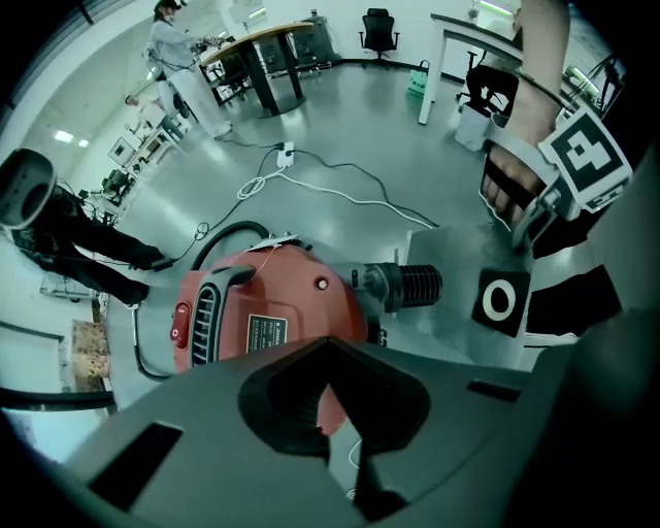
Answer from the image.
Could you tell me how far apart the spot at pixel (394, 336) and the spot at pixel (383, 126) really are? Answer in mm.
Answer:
1292 millimeters.
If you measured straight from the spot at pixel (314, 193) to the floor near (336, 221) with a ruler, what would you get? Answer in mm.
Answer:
199 millimeters.
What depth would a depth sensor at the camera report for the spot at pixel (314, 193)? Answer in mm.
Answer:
715 millimeters.
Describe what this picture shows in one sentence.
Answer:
A fisheye view of an office or lab with a red machine on a grey floor, cables, tables and chairs, people standing around, and a hand at the right wearing a device with a black-and-white marker.
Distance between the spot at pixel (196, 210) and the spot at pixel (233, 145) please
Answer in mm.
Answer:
684 millimeters.
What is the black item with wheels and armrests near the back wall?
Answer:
An office chair
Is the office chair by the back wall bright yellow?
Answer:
No, the chair by the back wall is black.
